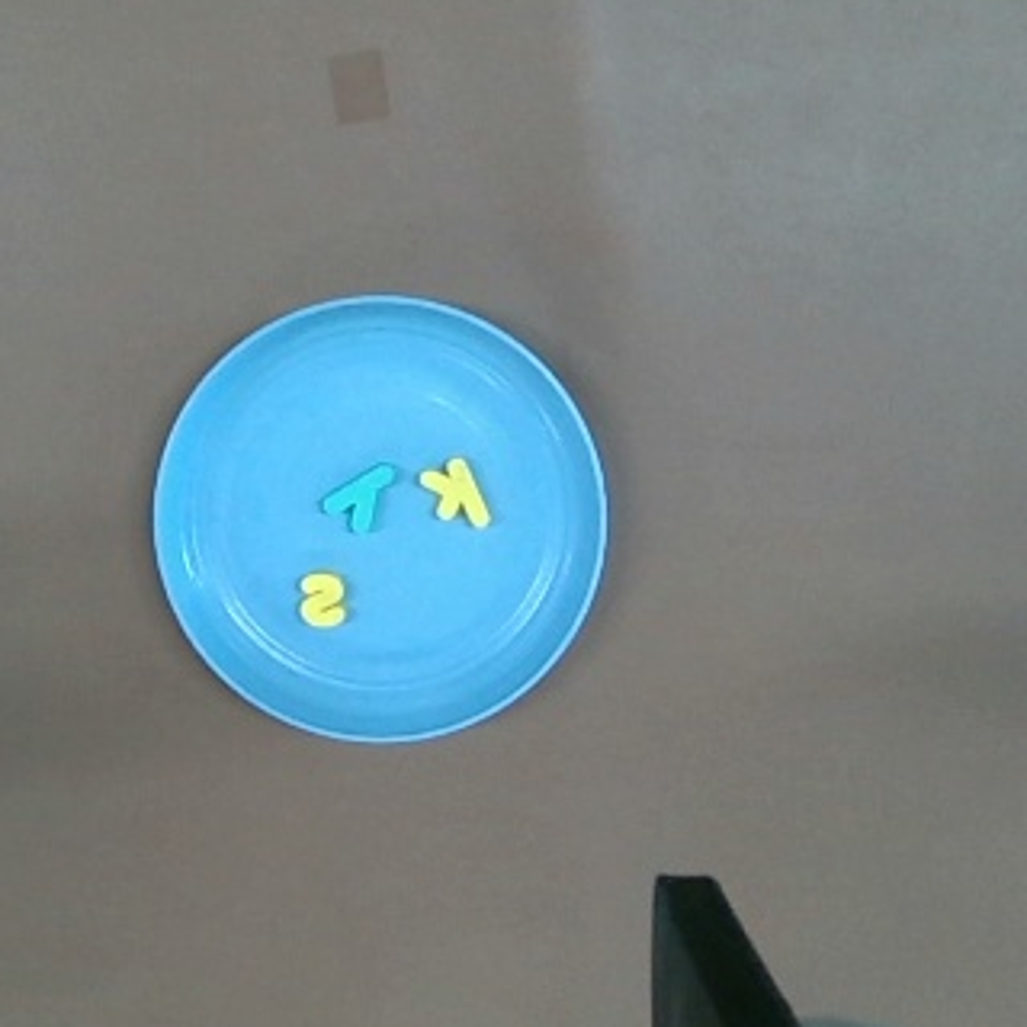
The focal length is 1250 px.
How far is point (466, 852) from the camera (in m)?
0.585
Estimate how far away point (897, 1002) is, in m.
0.591
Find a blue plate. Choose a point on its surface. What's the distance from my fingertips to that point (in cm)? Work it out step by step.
Where the fingertips would meet: pixel (291, 904), depth ≈ 16.4 cm
Blue plate: pixel (306, 444), depth ≈ 55.7 cm
Ahead = object depth − fingertip depth = 55.7 − 16.4 = 39.3 cm
Right of the fingertips ≈ -1.8 cm
Down from the fingertips ≈ -5.8 cm
Total distance = √(ahead² + right² + down²) = √(39.3² + (-1.8)² + (-5.8)²) = 39.8 cm
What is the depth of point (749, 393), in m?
0.558
